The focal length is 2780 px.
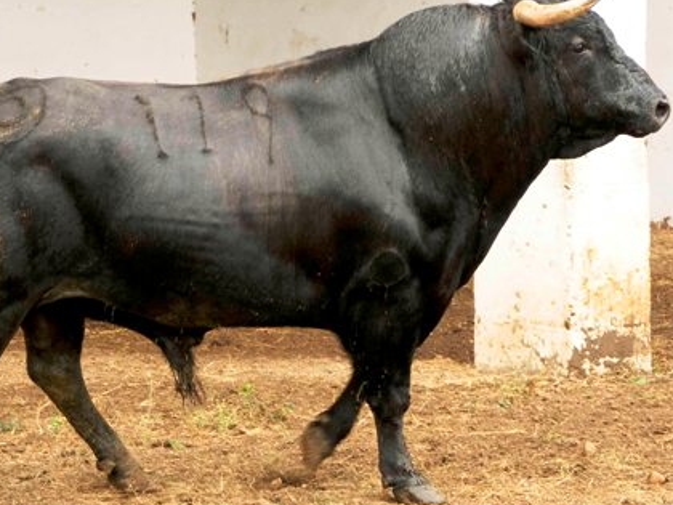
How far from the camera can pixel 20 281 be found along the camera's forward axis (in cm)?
934

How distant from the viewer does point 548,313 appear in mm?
12819

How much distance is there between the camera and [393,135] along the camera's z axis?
32.3 ft

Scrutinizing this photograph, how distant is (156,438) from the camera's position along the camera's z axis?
37.4ft

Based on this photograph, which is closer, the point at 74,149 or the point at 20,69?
the point at 74,149

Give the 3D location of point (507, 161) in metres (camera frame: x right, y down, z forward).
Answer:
(0.61, -0.33, 9.91)

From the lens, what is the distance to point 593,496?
32.8 ft

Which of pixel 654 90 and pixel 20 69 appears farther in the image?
pixel 20 69

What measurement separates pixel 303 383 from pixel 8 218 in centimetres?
369

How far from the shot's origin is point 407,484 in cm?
990

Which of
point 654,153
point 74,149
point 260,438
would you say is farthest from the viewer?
point 654,153

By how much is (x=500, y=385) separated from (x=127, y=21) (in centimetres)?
601

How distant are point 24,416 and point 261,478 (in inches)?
78.9

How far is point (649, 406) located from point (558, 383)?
0.75 m

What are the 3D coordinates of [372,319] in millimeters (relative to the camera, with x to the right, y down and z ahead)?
(127, 237, 9771)

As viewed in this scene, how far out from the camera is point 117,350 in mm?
13981

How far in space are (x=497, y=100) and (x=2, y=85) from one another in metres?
1.75

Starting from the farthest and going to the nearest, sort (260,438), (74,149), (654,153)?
(654,153) → (260,438) → (74,149)

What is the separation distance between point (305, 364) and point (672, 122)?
482 centimetres

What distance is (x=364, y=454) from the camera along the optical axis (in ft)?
36.1

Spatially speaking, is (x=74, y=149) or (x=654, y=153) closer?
(x=74, y=149)

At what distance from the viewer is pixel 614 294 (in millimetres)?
12764

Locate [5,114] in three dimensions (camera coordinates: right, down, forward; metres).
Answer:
(-1.13, -0.47, 9.42)
